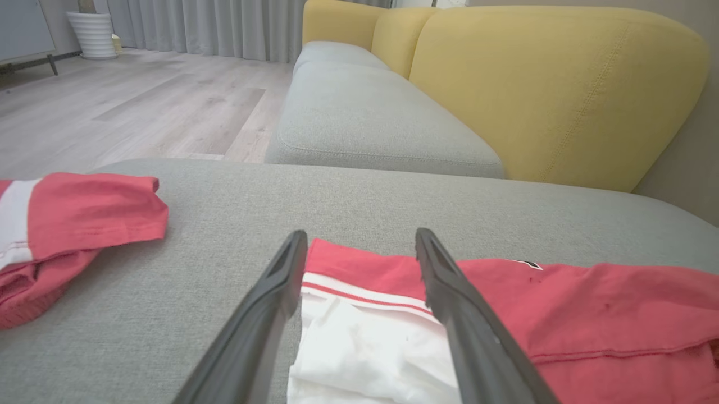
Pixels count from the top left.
Comparing the yellow backrest seen at (x=533, y=84) with the point at (x=326, y=300), the nearer to the camera is the point at (x=326, y=300).
The camera's distance to the point at (x=365, y=32) is greater than its distance to the point at (x=474, y=26) by 1.524 m.
The yellow backrest seen at (x=533, y=84) lies at a distance from the point at (x=365, y=32) of about 2.271 m.
Of the point at (x=451, y=291) and the point at (x=264, y=145), nearest the camera position is the point at (x=451, y=291).
The point at (x=58, y=337) lies at roughly 0.168 m from the camera.
The distance from the camera to the point at (x=235, y=32) is 3.079 m.
Measured point to point, the point at (x=264, y=145) and the point at (x=326, y=300) are 1.298 m apart.
